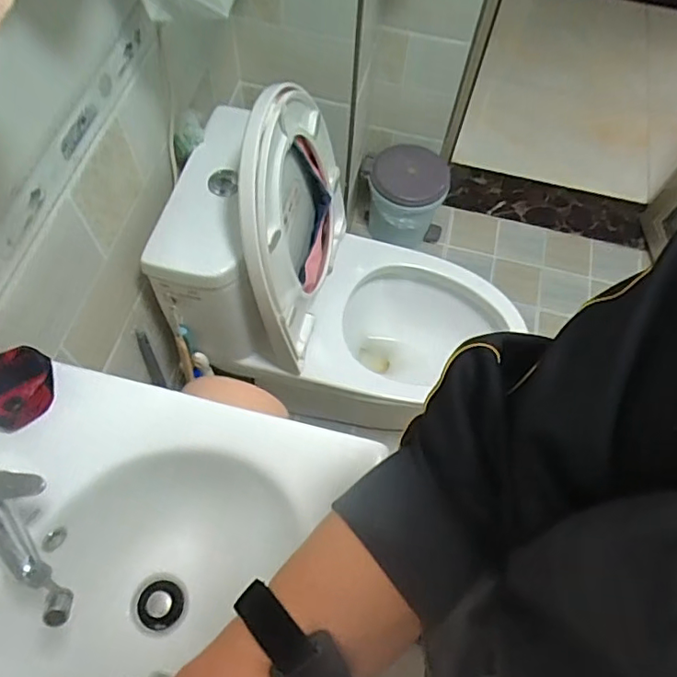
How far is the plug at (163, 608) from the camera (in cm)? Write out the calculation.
Opposite edges: (160, 578), (160, 632)
Physical span ≈ 6.9 cm
Span in pixels = 632 - 578 = 54 px
Focal length ≈ 560 px
Depth = focal length × physical span / span in pixels = 560 × 6.9 / 54 = 71.6 cm
